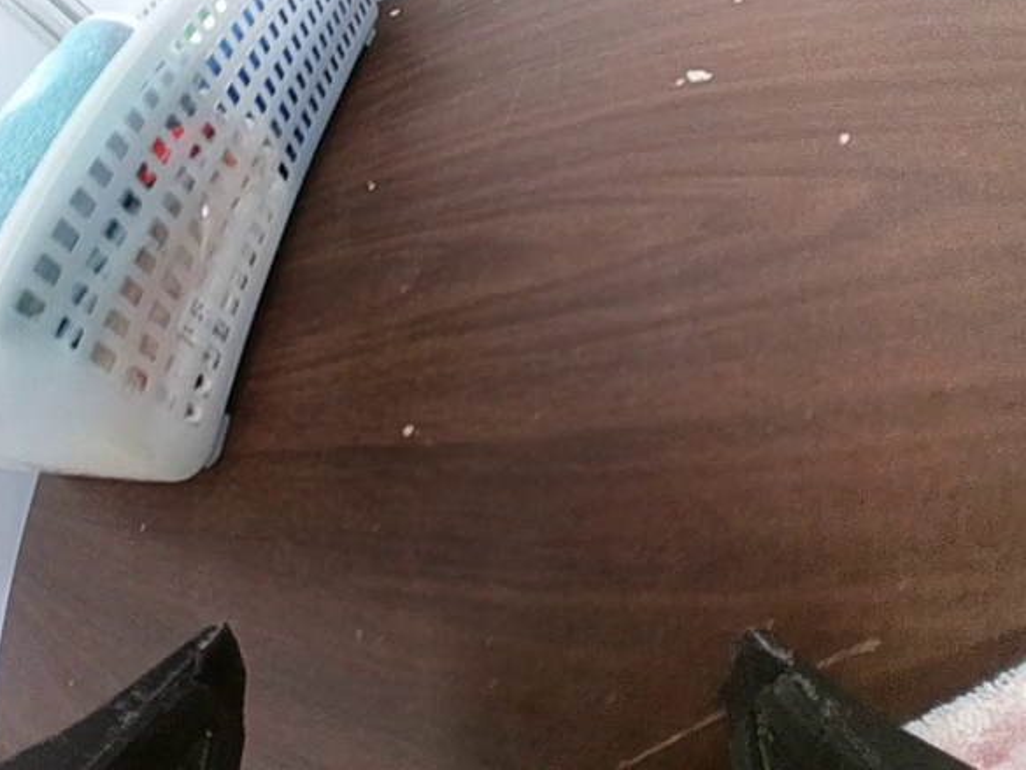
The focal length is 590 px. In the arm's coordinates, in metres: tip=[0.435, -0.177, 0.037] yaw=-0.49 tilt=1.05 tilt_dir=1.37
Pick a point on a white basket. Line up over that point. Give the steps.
White basket: pixel (88, 362)
Going straight down, the gripper lands at: (541, 675)
Offset right in the picture ≈ -0.097 m
Offset up in the picture ≈ 0.066 m
Picture right, in the arm's axes = (cos(yaw), sin(yaw)) = (cos(-0.49), sin(-0.49)) = (0.882, -0.471)
Picture up, in the arm's axes = (-sin(yaw), cos(yaw)) = (0.471, 0.882)
Move = offset right × picture right + offset up × picture up = -0.097 × (0.882, -0.471) + 0.066 × (0.471, 0.882) = (-0.054, 0.104) m
Target = tip + move = (0.435, -0.177) + (-0.054, 0.104) = (0.381, -0.073) m
Distance to move = √((-0.054)² + 0.104²) = 0.117 m
Lined up to begin with (within 0.02 m)? 0.117 ≥ 0.02, so no
